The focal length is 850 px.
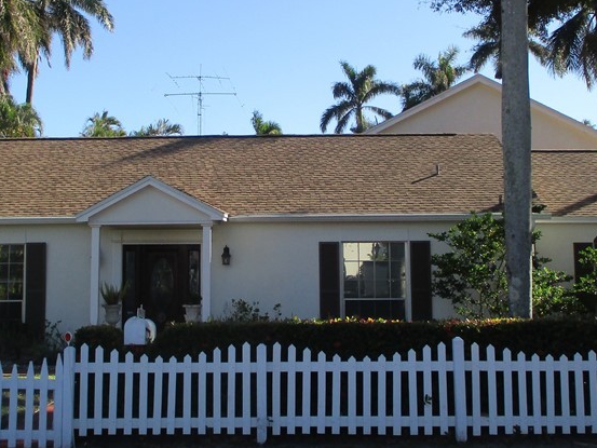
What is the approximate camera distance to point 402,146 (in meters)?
19.4

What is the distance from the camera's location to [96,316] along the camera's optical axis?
16.0 meters

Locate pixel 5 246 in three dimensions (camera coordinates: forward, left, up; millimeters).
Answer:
(16186, 5582, -429)

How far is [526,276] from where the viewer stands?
1164 centimetres

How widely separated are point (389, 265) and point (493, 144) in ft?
16.6

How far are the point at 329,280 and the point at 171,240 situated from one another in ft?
10.6

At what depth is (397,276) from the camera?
52.8ft

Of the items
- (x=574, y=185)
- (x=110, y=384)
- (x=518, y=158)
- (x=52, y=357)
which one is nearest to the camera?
(x=110, y=384)

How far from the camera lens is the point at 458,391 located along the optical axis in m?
9.34

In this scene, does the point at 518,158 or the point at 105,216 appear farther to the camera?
the point at 105,216

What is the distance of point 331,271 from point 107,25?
31.2m

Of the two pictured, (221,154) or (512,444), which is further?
(221,154)

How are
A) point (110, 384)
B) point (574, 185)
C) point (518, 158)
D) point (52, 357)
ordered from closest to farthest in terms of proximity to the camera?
point (110, 384)
point (518, 158)
point (52, 357)
point (574, 185)

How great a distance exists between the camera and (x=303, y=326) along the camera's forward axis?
1004 cm

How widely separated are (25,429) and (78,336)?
3.97m

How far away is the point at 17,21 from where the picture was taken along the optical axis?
34.6 metres

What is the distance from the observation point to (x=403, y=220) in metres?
15.9

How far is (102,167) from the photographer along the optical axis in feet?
59.8

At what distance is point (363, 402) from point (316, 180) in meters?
8.65

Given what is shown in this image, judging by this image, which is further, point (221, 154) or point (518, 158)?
point (221, 154)

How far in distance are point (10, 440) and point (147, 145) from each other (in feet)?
38.0

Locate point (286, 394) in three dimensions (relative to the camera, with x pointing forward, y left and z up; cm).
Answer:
(985, 14, -193)

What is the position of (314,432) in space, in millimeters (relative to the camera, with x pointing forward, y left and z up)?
(9701, -176, -2313)
